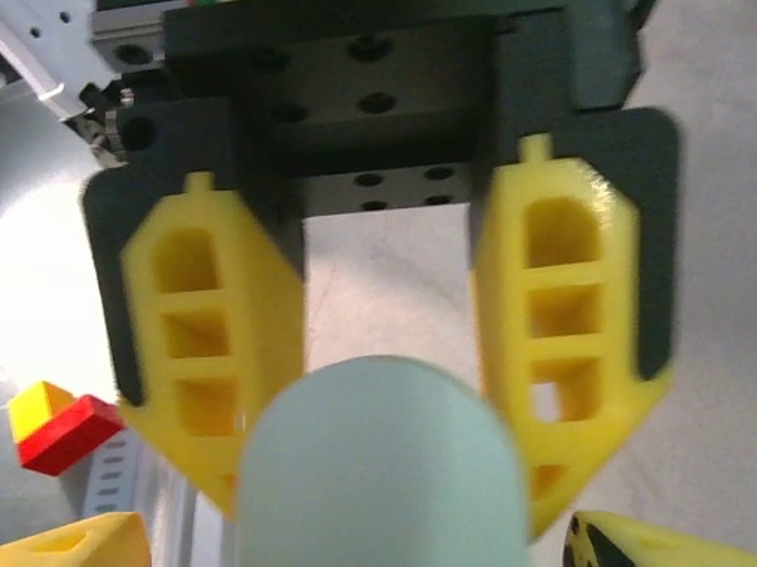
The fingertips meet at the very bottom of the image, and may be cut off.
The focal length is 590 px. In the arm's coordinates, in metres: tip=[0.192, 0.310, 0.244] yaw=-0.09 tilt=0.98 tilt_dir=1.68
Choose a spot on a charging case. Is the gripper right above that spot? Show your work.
Charging case: pixel (381, 530)
Spot straight below the gripper: (356, 544)
Gap right in the picture: about 0.010 m
Gap up in the picture: about -0.002 m
Picture right, in the arm's axes = (cos(yaw), sin(yaw)) = (cos(-0.09), sin(-0.09)) = (0.996, -0.090)
Picture up, in the arm's axes = (-sin(yaw), cos(yaw)) = (0.090, 0.996)
Move = gap right * picture right + gap up * picture up = 0.010 * (0.996, -0.090) + (-0.002) * (0.090, 0.996) = (0.010, -0.003) m
Target = tip + move = (0.192, 0.310) + (0.010, -0.003) = (0.202, 0.307) m
Length of the move = sqrt(0.010^2 + (-0.003)^2) = 0.010 m
Lined up (within 0.02 m)? 0.010 < 0.02, so yes
